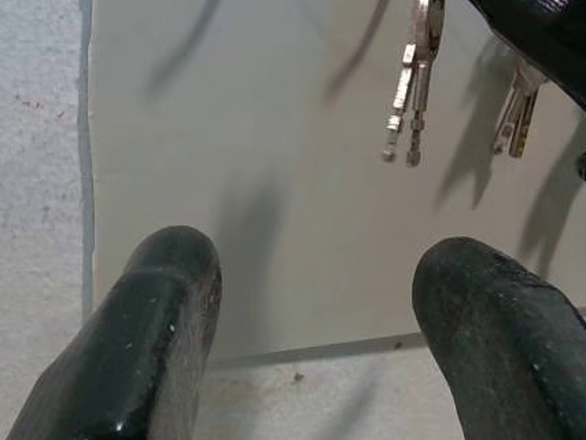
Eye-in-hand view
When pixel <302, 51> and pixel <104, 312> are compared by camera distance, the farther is pixel <302, 51>.
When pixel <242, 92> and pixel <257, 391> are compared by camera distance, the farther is pixel <257, 391>.
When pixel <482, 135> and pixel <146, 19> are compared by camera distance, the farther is pixel <482, 135>.
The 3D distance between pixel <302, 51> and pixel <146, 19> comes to 55 millimetres.
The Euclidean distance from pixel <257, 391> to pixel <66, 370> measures 197 millimetres.
